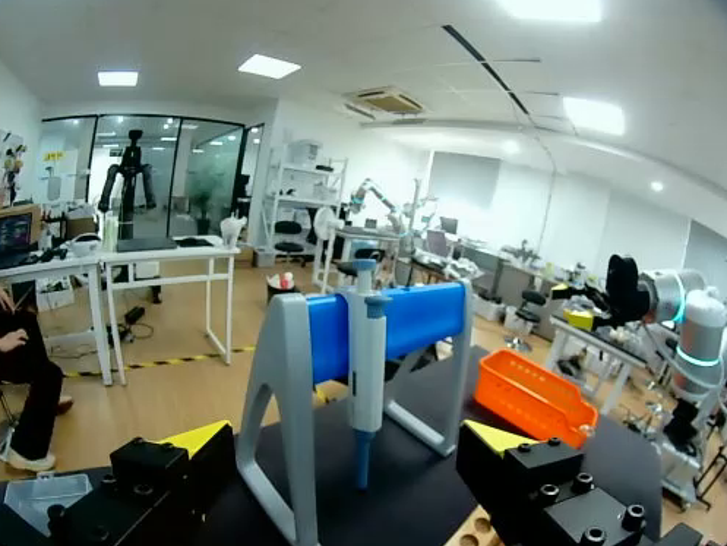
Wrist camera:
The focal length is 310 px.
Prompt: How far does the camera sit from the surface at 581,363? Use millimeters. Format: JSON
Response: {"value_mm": 2537}

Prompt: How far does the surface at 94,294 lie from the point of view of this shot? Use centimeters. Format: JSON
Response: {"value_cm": 111}

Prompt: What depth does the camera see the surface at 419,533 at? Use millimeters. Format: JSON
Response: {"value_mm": 279}

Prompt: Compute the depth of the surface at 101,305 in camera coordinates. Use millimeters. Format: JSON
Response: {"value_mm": 1232}

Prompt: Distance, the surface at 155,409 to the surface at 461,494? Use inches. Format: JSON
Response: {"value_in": 61}

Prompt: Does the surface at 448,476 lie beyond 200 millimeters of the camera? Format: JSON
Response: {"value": true}

